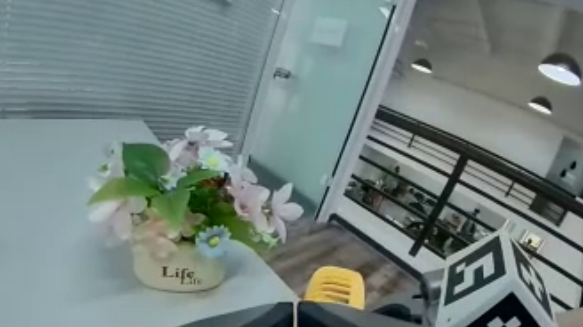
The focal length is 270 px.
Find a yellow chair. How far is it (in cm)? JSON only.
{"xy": [335, 288], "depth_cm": 20.2}
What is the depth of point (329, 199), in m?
2.047
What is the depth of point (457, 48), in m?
4.109
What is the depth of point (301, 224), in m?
1.973
